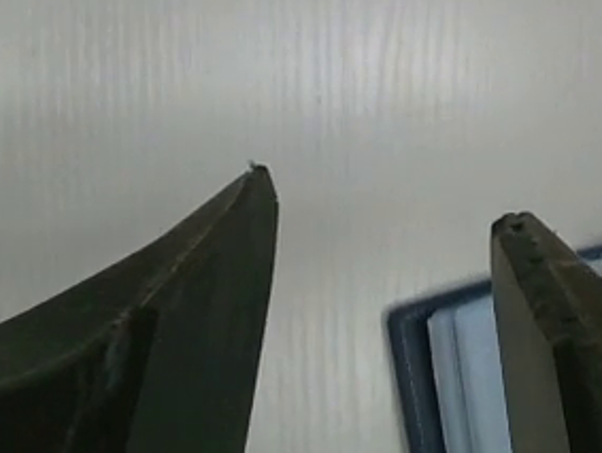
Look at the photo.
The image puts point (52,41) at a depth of 9.3 inches.
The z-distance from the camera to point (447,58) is 11.0 inches.
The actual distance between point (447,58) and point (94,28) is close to 4.5 inches.
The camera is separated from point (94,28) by 9.4 inches.
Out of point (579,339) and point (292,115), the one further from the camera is point (292,115).
